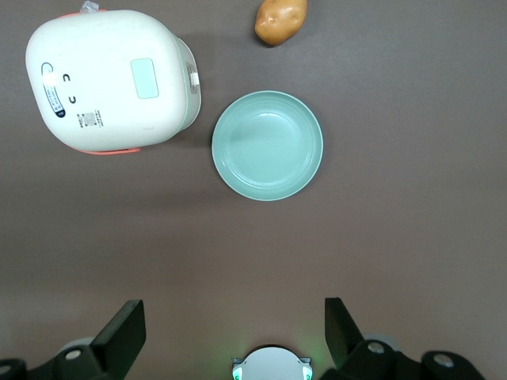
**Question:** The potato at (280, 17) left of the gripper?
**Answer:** Nope.

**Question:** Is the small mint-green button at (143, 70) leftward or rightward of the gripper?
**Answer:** Left.

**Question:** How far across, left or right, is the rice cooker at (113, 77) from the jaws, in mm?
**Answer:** Left: 161 millimetres.

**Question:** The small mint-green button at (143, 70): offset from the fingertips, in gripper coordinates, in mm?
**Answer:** Left: 125 millimetres, up: 167 millimetres, forward: 224 millimetres.

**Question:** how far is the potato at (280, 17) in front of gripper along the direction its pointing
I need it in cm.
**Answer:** 33.6 centimetres.

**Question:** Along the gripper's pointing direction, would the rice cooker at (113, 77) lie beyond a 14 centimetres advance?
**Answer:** Yep.

